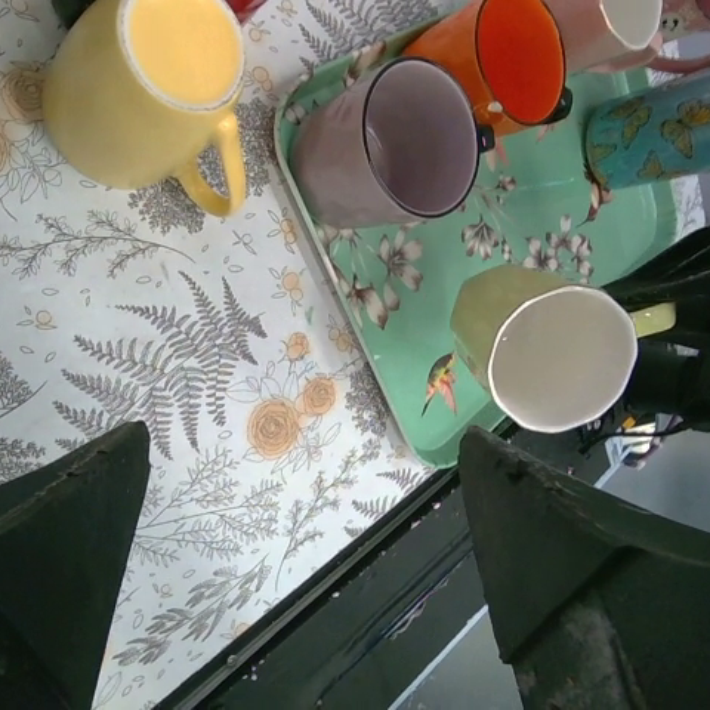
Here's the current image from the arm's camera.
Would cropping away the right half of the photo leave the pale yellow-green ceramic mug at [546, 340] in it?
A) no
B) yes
A)
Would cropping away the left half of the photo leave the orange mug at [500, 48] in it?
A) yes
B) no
A)
